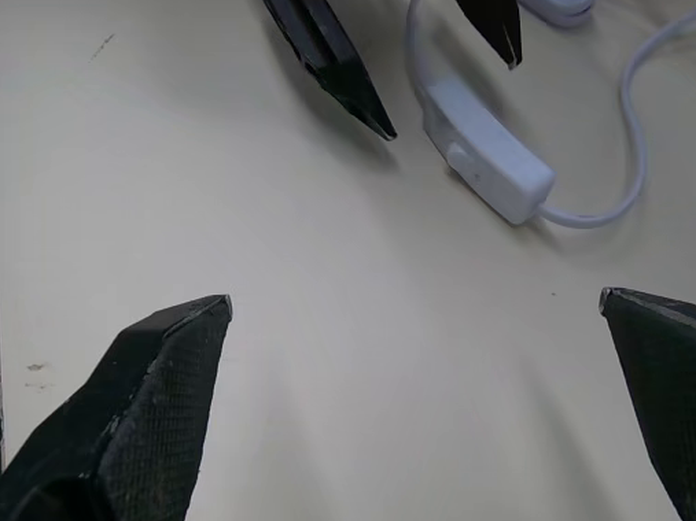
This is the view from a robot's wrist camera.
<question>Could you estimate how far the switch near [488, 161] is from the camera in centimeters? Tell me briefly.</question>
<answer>I'd estimate 19.7 cm.</answer>
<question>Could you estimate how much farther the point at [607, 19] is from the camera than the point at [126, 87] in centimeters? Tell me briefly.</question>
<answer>Something like 5.7 cm.</answer>
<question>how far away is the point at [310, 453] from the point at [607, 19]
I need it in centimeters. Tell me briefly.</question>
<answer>They're about 25.8 cm apart.</answer>
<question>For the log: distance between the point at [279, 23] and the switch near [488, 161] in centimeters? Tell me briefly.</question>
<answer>They're about 9.1 cm apart.</answer>
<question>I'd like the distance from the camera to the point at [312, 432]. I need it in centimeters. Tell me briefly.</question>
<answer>Estimated at 16.2 cm.</answer>
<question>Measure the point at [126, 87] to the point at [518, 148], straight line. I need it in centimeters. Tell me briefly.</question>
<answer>Somewhere around 15.4 cm.</answer>
